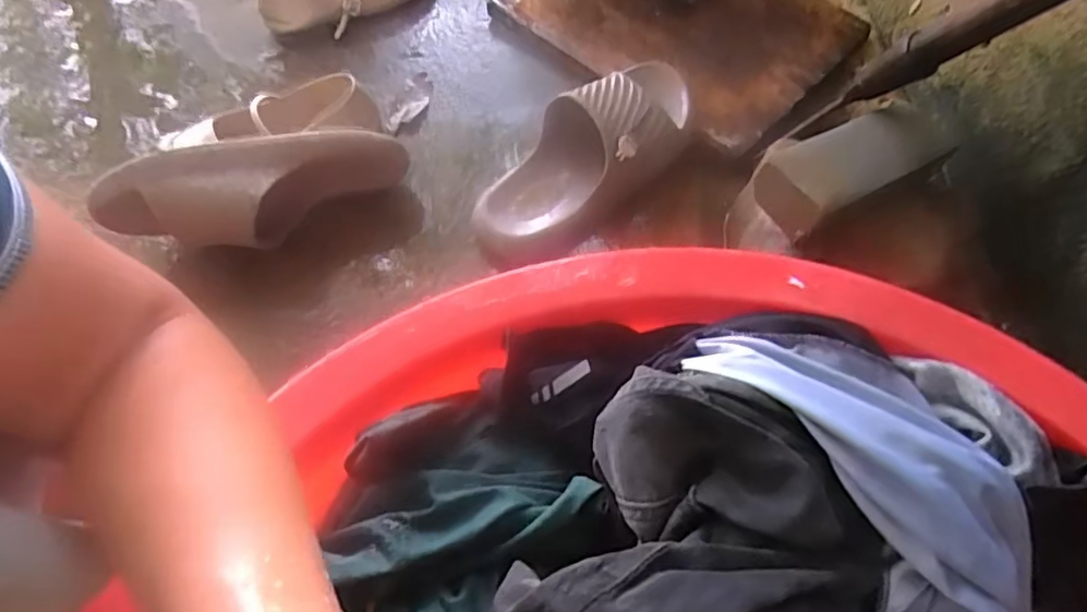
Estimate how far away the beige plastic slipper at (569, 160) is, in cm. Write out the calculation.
Edge pixels: (474, 226), (685, 83)
Actual size across the line of sight ≈ 25.6 cm
Size in pixels = √((685 − 474)² + (226 − 83)²) = 255 px
Focal length ≈ 660 px
Depth = focal length × actual size / size in pixels = 660 × 25.6 / 255 = 66.3 cm
